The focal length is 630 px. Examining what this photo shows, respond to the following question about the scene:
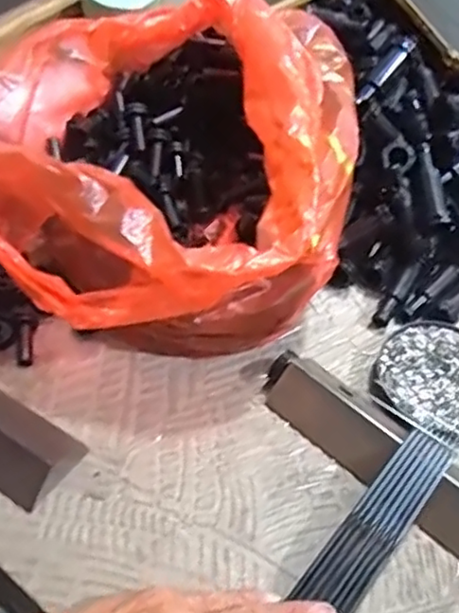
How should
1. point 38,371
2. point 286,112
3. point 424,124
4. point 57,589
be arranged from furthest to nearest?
point 424,124 → point 38,371 → point 286,112 → point 57,589

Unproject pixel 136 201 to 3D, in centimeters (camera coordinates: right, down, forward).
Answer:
(-5.3, -6.0, 36.4)

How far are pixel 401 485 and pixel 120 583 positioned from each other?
0.552 feet

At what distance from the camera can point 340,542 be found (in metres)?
0.349

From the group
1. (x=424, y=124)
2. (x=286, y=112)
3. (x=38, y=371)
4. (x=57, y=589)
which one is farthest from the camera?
(x=424, y=124)

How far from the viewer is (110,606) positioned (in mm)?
323

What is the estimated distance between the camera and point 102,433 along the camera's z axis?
0.408m

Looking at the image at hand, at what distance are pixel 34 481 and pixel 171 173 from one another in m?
0.261

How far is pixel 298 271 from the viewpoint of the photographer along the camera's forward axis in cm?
40.6

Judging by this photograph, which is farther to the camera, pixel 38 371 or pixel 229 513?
pixel 38 371

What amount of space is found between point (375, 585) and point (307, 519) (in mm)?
52

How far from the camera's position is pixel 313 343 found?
0.457 m

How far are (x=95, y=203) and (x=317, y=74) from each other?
200 millimetres

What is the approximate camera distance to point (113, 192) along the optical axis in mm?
361

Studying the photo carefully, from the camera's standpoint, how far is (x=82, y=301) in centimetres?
37.5

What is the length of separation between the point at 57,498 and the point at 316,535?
0.156 metres

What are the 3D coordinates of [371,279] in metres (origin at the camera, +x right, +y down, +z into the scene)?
(0.109, -0.021, 0.482)

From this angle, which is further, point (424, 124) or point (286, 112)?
point (424, 124)

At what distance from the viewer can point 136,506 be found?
1.245 ft

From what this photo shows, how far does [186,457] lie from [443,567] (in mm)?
165

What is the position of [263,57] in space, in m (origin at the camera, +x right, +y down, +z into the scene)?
(0.023, -0.166, 0.425)

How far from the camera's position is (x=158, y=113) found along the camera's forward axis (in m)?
0.512

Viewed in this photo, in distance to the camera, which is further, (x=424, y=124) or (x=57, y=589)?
(x=424, y=124)
